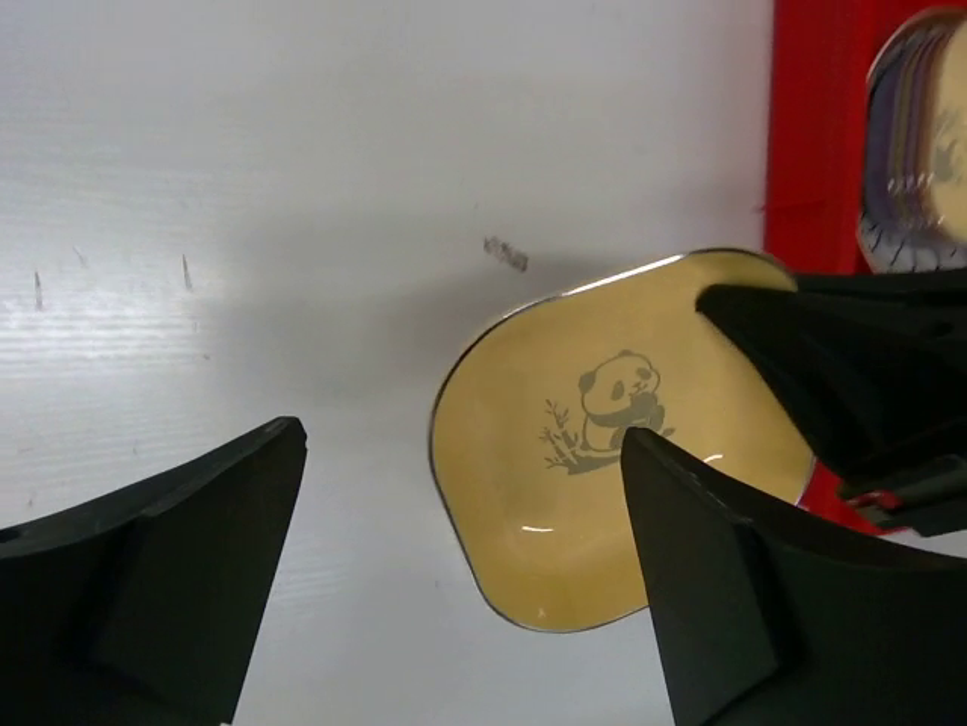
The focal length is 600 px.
Along the direction of approach, how far does the plate seen at (605, 456) lie ahead of the tips in millimeters?
=> 46 mm
If I wanted my jaws lined up with the plate seen at (605, 456), how far would I slide sideways in millimeters?
=> Right by 56 mm
